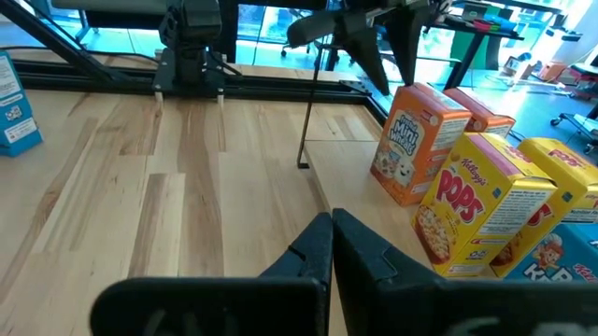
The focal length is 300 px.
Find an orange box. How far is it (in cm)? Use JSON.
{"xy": [489, 122], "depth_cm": 30.3}
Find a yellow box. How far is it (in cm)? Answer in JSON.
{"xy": [570, 206], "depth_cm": 23.9}
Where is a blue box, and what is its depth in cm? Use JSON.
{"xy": [20, 131], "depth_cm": 37.2}
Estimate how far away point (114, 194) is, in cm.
35.8
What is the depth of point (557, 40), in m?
3.955
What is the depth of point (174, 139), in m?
0.463
